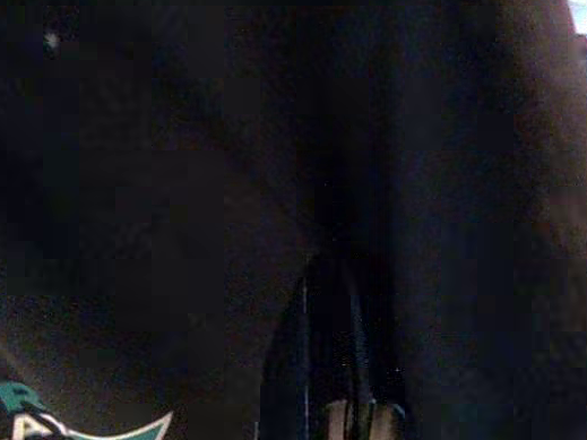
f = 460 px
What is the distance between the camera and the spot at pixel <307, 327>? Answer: Approximately 0.077 m.
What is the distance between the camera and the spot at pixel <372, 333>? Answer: Approximately 0.070 m.
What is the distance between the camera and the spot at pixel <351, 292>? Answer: Approximately 0.077 m.
